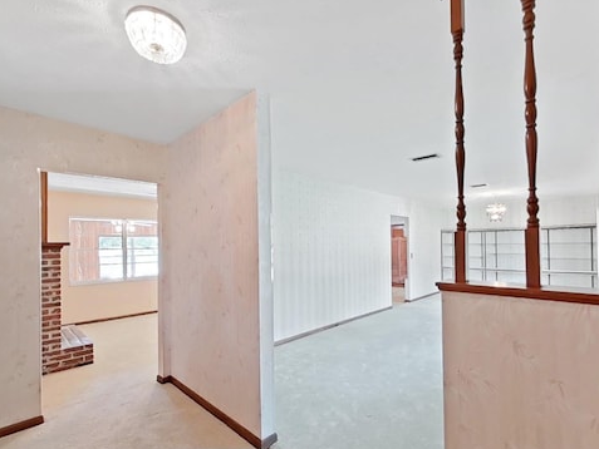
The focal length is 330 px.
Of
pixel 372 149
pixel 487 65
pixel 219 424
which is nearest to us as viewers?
pixel 487 65

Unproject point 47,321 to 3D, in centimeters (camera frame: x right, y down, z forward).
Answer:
(-264, 104, 346)

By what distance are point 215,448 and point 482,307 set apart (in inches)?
75.5

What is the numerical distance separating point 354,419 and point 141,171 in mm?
2802

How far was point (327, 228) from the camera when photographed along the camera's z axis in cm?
507

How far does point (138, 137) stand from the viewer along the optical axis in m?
3.06

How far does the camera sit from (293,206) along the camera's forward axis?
4.53m

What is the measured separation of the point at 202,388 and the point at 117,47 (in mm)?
2397

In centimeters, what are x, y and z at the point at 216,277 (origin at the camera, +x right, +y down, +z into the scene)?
(-63, 42, 251)

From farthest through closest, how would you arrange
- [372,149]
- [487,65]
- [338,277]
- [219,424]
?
[338,277], [372,149], [219,424], [487,65]

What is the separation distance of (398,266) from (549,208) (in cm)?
403

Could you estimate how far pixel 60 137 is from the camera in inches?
105

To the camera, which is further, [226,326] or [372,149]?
[372,149]

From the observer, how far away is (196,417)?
2.44 metres

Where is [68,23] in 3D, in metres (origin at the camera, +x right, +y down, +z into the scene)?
(-1.05, -0.91, 1.59)

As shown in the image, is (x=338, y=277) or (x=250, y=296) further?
(x=338, y=277)

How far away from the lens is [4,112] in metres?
2.45

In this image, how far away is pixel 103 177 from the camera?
2869mm

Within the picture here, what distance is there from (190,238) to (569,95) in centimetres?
306

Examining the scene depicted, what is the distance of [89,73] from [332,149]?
219cm

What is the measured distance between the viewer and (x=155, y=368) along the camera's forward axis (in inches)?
136

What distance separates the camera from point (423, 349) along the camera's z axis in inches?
154

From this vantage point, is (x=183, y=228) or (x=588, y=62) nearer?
(x=588, y=62)
